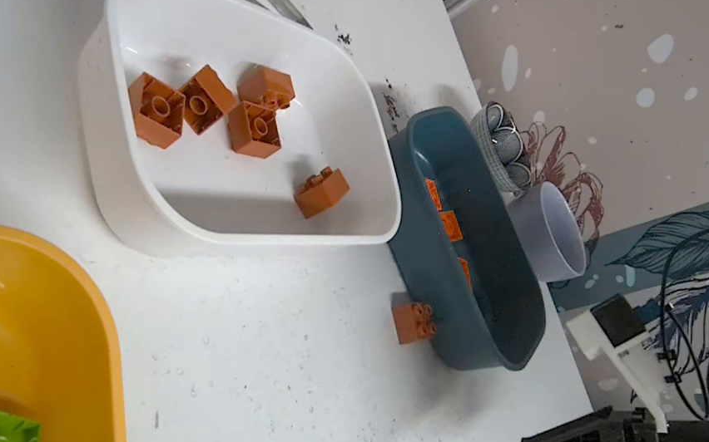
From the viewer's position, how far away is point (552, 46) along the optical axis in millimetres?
884

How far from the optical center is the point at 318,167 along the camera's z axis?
48.9 cm

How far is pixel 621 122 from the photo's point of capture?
836 mm

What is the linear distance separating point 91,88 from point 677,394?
0.836 m

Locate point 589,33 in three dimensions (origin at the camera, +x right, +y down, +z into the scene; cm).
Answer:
(33.1, -25.2, 85.1)

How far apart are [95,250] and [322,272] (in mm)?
195

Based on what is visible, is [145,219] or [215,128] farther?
[215,128]

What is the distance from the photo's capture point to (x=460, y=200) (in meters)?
0.651

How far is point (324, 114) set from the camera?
49.1cm

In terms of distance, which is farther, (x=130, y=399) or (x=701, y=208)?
(x=701, y=208)

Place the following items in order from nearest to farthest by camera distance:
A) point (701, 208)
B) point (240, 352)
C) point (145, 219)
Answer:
1. point (145, 219)
2. point (240, 352)
3. point (701, 208)

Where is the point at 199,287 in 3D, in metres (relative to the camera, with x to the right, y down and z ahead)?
(-0.102, 0.040, 0.354)

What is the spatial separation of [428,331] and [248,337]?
0.195 meters

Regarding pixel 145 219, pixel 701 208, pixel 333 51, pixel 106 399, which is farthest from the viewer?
pixel 701 208

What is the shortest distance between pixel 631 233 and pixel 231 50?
65.4 cm

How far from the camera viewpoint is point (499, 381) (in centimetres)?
63.6

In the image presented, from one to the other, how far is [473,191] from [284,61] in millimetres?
284

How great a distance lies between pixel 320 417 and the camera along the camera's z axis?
40.3 cm

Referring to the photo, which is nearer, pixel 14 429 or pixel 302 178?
pixel 14 429

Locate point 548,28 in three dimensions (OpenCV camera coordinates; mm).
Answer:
(286, -271, 886)

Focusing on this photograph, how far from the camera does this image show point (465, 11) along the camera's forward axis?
95.9 centimetres

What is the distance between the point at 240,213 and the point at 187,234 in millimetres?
118

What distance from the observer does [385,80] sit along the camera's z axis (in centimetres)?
66.0
